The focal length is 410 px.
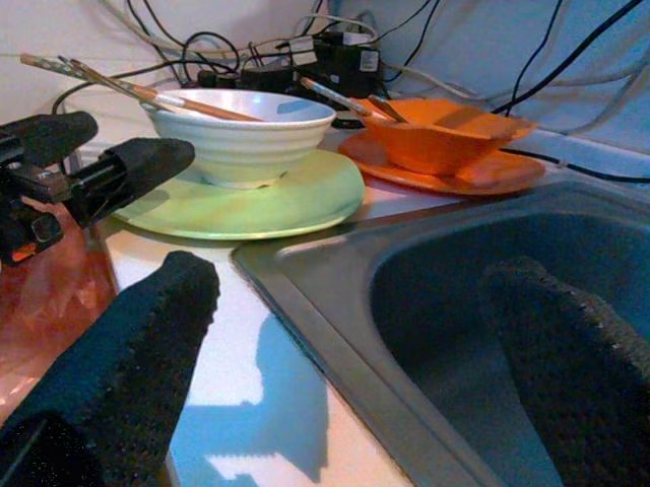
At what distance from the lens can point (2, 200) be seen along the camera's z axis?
0.195 meters

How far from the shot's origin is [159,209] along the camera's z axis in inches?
11.68

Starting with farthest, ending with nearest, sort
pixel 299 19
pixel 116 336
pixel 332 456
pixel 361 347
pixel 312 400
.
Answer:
pixel 299 19 → pixel 361 347 → pixel 312 400 → pixel 332 456 → pixel 116 336

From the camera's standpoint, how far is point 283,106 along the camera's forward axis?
411 millimetres

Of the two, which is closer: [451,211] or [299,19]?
[451,211]

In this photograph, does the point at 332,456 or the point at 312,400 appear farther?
the point at 312,400

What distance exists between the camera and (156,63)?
74.1 centimetres

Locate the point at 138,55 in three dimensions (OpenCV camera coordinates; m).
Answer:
(-0.328, -0.330, 0.722)

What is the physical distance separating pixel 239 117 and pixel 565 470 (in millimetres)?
347

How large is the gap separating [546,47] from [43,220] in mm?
559

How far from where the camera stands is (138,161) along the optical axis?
0.751 feet

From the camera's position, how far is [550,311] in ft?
0.254

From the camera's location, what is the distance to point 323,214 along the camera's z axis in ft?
0.992

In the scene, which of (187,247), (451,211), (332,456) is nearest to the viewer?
(332,456)

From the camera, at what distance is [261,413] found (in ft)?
0.528

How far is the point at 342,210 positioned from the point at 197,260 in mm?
221

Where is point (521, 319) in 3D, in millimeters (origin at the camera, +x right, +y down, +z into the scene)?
(42, 17, 86)

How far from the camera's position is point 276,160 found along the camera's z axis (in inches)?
12.67

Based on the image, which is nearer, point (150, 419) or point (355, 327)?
point (150, 419)

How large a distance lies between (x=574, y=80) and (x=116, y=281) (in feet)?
1.760

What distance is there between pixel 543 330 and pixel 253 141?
0.254 meters

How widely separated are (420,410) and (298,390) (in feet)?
0.169

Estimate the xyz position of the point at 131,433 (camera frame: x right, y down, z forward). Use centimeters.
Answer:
(-3.0, 3.0, 6.3)
